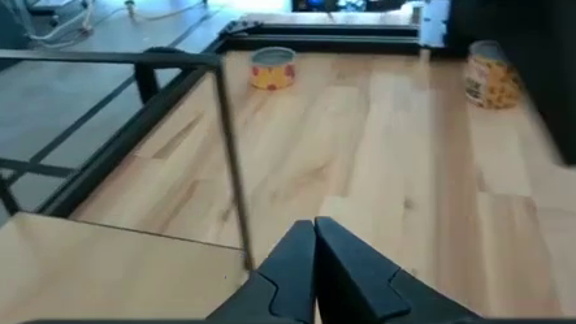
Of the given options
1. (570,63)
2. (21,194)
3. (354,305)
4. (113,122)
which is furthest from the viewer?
(113,122)

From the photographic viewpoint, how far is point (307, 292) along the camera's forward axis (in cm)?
6.7

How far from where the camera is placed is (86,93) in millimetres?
2526

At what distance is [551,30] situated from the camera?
0.150m

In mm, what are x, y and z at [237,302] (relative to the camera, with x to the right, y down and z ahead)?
(-8, 21, 63)

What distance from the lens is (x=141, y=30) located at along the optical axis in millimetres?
3290

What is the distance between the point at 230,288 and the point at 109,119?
220.5cm

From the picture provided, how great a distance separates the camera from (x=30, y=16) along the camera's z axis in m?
3.445

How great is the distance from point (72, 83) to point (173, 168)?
8.529 ft

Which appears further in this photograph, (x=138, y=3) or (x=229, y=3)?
(x=138, y=3)

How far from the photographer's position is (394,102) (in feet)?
1.700

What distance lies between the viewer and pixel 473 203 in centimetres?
36.9

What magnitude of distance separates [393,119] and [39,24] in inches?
158.58

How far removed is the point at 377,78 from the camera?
57.0 cm

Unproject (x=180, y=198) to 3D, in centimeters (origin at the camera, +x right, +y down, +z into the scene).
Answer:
(-10.4, 3.5, 40.1)

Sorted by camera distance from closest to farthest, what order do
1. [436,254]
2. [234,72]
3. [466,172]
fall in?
[436,254], [466,172], [234,72]

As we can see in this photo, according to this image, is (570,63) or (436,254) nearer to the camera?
(570,63)

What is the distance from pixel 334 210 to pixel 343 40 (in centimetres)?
35.5

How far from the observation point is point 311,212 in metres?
0.375

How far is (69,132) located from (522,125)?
7.079 ft

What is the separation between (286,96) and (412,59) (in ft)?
0.660

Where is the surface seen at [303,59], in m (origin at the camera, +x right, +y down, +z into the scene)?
(0.023, -0.156, 0.642)

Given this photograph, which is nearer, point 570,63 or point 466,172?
point 570,63
